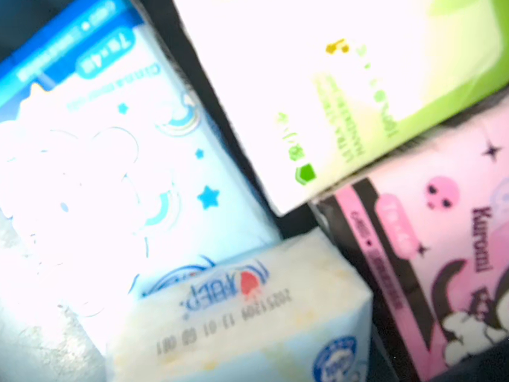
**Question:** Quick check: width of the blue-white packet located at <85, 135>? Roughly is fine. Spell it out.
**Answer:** five centimetres

